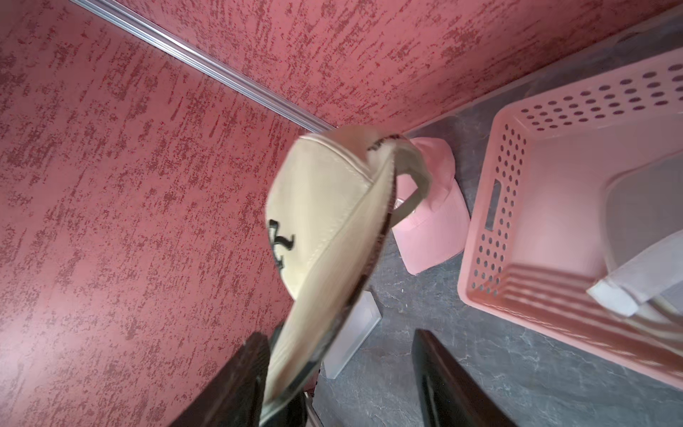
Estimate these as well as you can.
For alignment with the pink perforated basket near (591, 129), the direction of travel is right.
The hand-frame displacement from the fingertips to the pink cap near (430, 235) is 6.4in to the right, 5.6in down and 11.9in forward.
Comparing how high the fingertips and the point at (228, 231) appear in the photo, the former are lower.
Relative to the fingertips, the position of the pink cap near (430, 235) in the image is higher.
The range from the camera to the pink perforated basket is 11.9in.
